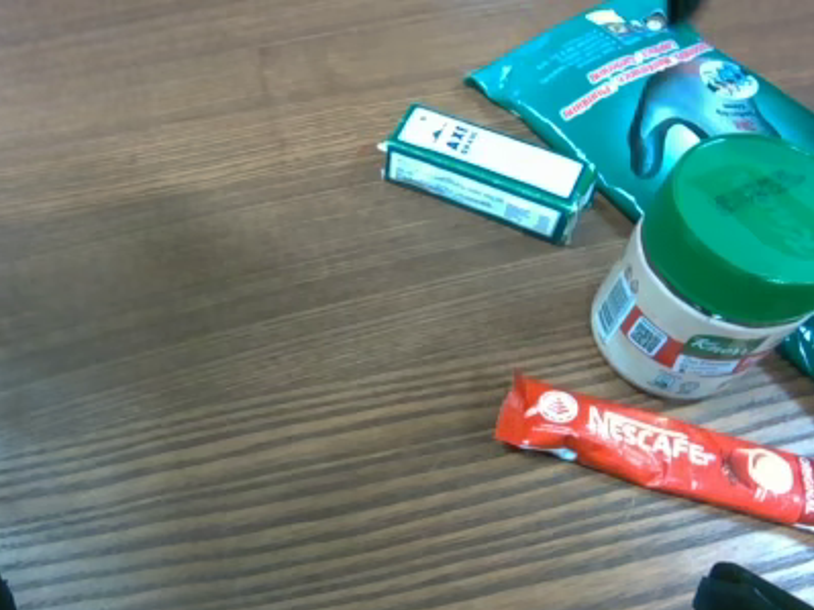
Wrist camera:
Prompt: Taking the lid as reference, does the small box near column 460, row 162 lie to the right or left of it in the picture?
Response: left

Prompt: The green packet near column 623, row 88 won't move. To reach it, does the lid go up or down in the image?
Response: up

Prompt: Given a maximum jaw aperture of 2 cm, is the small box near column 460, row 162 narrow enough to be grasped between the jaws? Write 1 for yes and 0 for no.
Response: 0

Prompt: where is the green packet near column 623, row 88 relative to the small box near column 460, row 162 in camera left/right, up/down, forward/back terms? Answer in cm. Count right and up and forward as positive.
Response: +9.1, +5.2, +4.1

